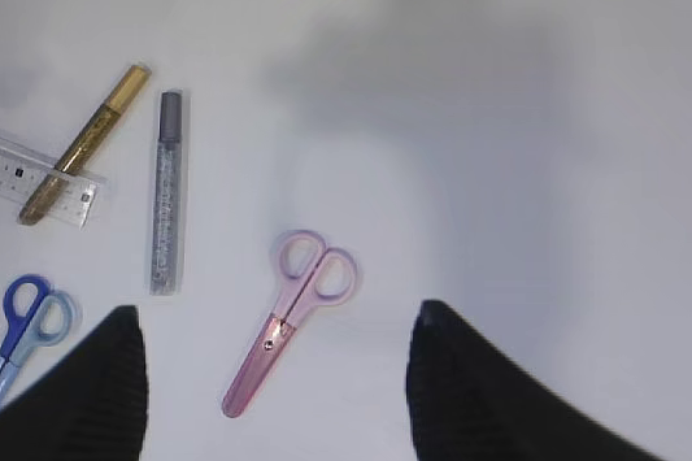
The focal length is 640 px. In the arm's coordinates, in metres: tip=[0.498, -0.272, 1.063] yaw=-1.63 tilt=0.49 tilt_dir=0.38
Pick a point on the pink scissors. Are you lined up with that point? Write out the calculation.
Pink scissors: pixel (291, 318)
Going straight down, the gripper lands at: (362, 233)
Error right in the image ≈ -0.042 m
Error up in the image ≈ -0.052 m
Image right, in the arm's axes = (cos(yaw), sin(yaw)) = (cos(-1.63), sin(-1.63)) = (-0.059, -0.998)
Image up, in the arm's axes = (-sin(yaw), cos(yaw)) = (0.998, -0.059)
Move = error right * image right + error up * image up = -0.042 * (-0.059, -0.998) + (-0.052) * (0.998, -0.059) = (-0.049, 0.045) m
New position = tip + move = (0.498, -0.272) + (-0.049, 0.045) = (0.449, -0.227) m
Distance to move = sqrt((-0.049)^2 + 0.045^2) = 0.067 m
Lined up (within 0.02 m)? 0.067 >= 0.02, so no
